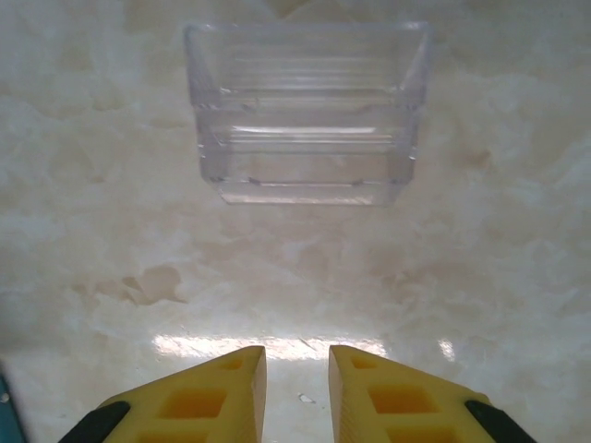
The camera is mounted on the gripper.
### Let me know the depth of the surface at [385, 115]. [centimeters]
I'd estimate 21.2 cm.

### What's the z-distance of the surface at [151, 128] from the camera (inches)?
8.7 in, roughly.

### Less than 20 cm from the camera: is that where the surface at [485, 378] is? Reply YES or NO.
NO.

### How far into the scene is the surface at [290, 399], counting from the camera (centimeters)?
Depth: 25.2 cm.

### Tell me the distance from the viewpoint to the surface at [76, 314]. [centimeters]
About 24.8 cm.

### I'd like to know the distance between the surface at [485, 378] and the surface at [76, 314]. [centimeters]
Around 28.2 cm.

